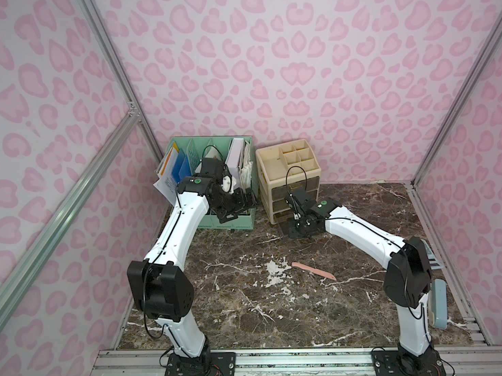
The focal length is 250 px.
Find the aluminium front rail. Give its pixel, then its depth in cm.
(109, 367), 75.6 cm
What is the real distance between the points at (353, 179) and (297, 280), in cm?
60.6
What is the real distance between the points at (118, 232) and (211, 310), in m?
0.42
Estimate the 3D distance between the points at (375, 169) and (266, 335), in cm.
87.4
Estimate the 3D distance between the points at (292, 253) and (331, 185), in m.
0.43
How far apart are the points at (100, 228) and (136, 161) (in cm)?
31.2
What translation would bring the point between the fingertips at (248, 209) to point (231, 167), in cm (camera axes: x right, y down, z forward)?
-7.6, -15.5, 10.0
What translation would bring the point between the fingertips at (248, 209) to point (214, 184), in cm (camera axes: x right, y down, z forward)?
-5.2, -6.6, -22.9
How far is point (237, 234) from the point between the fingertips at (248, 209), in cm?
24.6
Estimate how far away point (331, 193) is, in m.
1.20
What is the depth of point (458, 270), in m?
0.99
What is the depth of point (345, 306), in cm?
86.7
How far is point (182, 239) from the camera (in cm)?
50.3
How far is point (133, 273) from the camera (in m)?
0.46
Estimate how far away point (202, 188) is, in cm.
58.7
